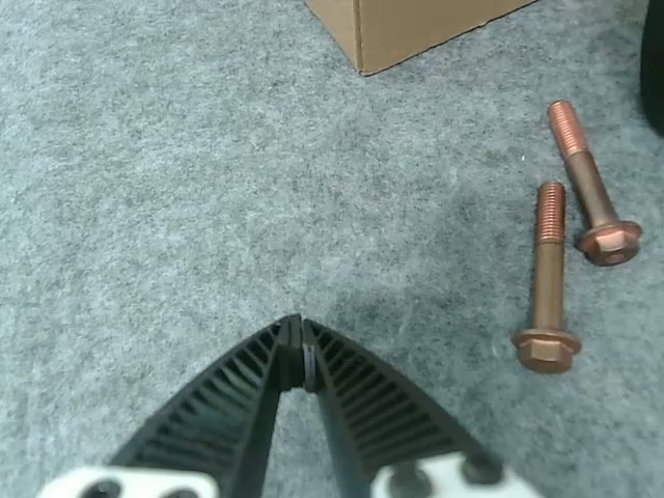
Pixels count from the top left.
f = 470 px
I need the actual distance from the spot at (223, 140) to the spot at (395, 211), not the on-screen one.
roughly 88 mm

Along the viewing direction, how far away is the spot at (559, 62)?
roughly 220 mm

Depth of the spot at (342, 94) from the viewer?
roughly 224 mm

What is the distance between the camera and the spot at (395, 211)?
roughly 194 mm

